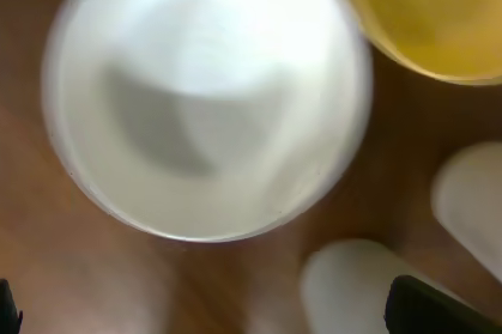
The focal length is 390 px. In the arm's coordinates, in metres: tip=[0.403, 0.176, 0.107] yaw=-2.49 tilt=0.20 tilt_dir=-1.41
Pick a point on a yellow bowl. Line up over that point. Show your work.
Yellow bowl: at (470, 5)
Going straight down, the gripper lands at: (184, 164)
Gap right in the picture ≈ 0.137 m
Gap up in the picture ≈ 0.080 m
Picture right, in the arm's axes = (cos(yaw), sin(yaw)) = (cos(-2.49), sin(-2.49)) = (-0.795, -0.606)
Picture up, in the arm's axes = (-sin(yaw), cos(yaw)) = (0.606, -0.795)
Move = gap right * picture right + gap up * picture up = 0.137 * (-0.795, -0.606) + 0.080 * (0.606, -0.795) = (-0.060, -0.147) m
Target = tip + move = (0.403, 0.176) + (-0.060, -0.147) = (0.343, 0.029) m
Distance to move = sqrt((-0.060)^2 + (-0.147)^2) = 0.159 m
Already lined up (within 0.02 m)? 0.159 >= 0.02, so no
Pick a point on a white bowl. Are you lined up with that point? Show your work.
White bowl: at (205, 87)
Going straight down, the gripper lands at: (184, 164)
Gap right in the picture ≈ 0.010 m
Gap up in the picture ≈ 0.040 m
Picture right, in the arm's axes = (cos(yaw), sin(yaw)) = (cos(-2.49), sin(-2.49)) = (-0.795, -0.606)
Picture up, in the arm's axes = (-sin(yaw), cos(yaw)) = (0.606, -0.795)
Move = gap right * picture right + gap up * picture up = 0.010 * (-0.795, -0.606) + 0.040 * (0.606, -0.795) = (0.016, -0.038) m
Target = tip + move = (0.403, 0.176) + (0.016, -0.038) = (0.419, 0.138) m
Distance to move = sqrt(0.016^2 + (-0.038)^2) = 0.041 m
Lined up (within 0.02 m)? 0.041 >= 0.02, so no
